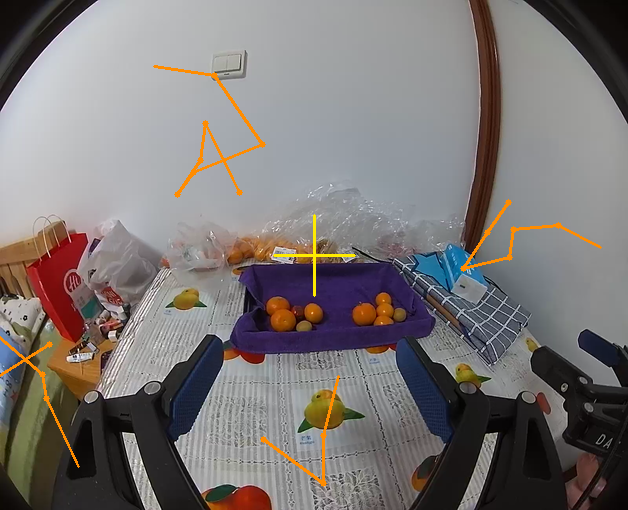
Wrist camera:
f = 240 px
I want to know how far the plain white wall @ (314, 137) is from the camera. ~560mm.
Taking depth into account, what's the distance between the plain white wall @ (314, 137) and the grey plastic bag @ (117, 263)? ~613mm.
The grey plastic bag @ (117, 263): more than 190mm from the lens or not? Yes.
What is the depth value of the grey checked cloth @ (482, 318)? ~424mm.
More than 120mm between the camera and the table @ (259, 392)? Yes.
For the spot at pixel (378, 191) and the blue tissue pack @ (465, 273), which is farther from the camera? The spot at pixel (378, 191).
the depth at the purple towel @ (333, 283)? ~537mm.
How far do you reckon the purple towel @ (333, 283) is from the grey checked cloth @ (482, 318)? ~354mm.
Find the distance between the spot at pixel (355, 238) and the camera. ~636mm.
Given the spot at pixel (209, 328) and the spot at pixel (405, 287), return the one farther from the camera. The spot at pixel (405, 287).
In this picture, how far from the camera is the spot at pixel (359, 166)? ~613mm.
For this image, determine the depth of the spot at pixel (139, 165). ~514mm.
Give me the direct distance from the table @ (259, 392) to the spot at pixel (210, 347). ~244mm.
